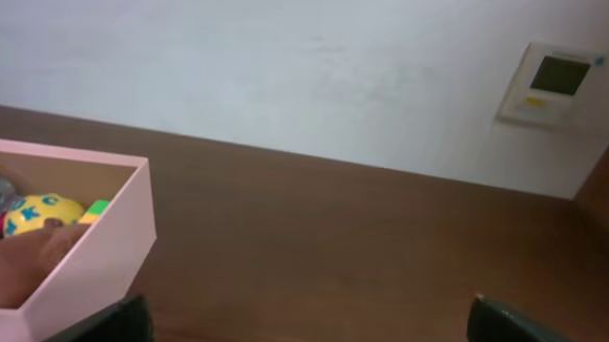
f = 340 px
how much left or right till im lined up with the brown plush toy at (x=19, y=260)
(Unit: mm) Reply in plain English.
The side offset from the fingertips to the brown plush toy at (x=19, y=260) works out to 210 mm to the left.
Am I, at my fingertips, closer than 200 mm to the yellow lettered ball at (x=34, y=209)?
no
How far away is the box at (x=89, y=176) from the hand's fingertips, in mm? Reply in plain English.
From the end effector fingertips to the box at (x=89, y=176) it is 340 mm.
